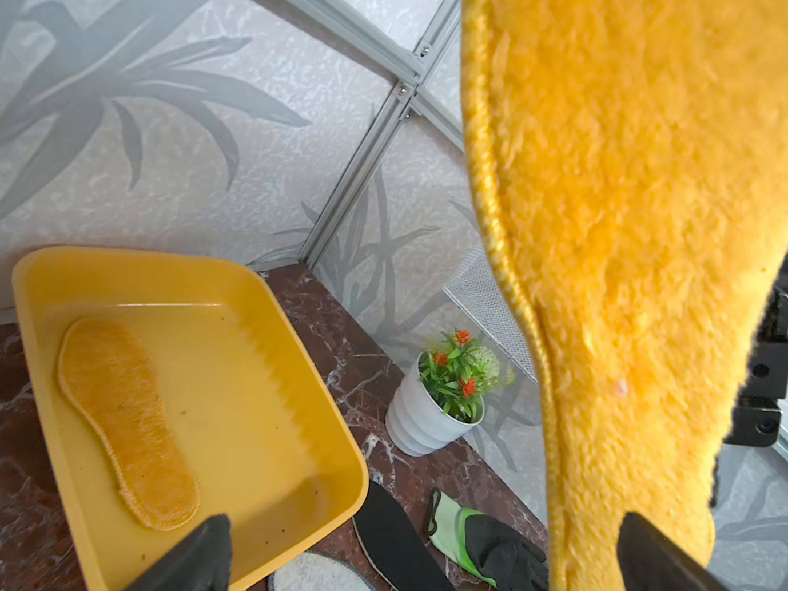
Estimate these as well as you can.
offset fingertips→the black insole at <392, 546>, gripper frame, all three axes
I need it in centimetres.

left 4.2 centimetres, then down 35.8 centimetres, then forward 23.5 centimetres

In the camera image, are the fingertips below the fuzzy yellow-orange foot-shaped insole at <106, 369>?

yes

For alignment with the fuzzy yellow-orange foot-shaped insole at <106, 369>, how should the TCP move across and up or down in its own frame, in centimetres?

left 32.7 centimetres, then down 13.7 centimetres

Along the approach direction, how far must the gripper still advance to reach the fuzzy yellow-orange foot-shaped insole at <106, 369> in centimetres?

26.4 centimetres

